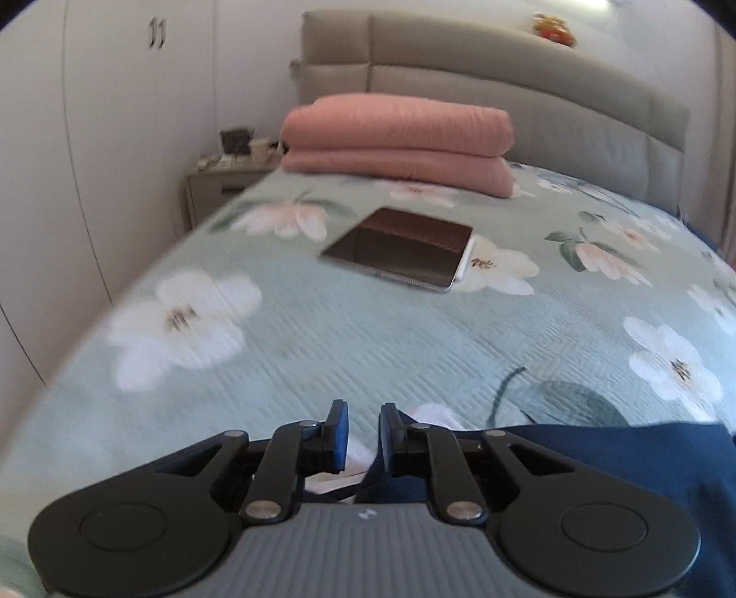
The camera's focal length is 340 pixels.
Question: Report the point-to-point distance between the spot at <411, 376> and the spot at <464, 181>.
Options: 11.8 inches | 17.4 inches | 25.5 inches
Answer: 25.5 inches

Question: Which one is more in the foreground, the spot at <602, 421> or the spot at <464, 181>?
Options: the spot at <602, 421> | the spot at <464, 181>
Answer: the spot at <602, 421>

Question: Could you estimate how far the spot at <411, 376> is from the camera?
Options: 5.6 inches | 1.3 inches | 2.7 inches | 11.5 inches
Answer: 11.5 inches

Question: So how far away from us is the spot at <465, 314> in this picture?
Options: 14.5 inches | 32.9 inches | 21.8 inches
Answer: 14.5 inches

Question: Tell me the distance from the viewpoint to the spot at <231, 453>.
Options: 5.5 inches | 3.1 inches
Answer: 3.1 inches

Question: Between the spot at <654, 320> and the spot at <155, 434>, how far is it?
Options: 39.5 inches | 16.2 inches | 25.3 inches
Answer: 25.3 inches

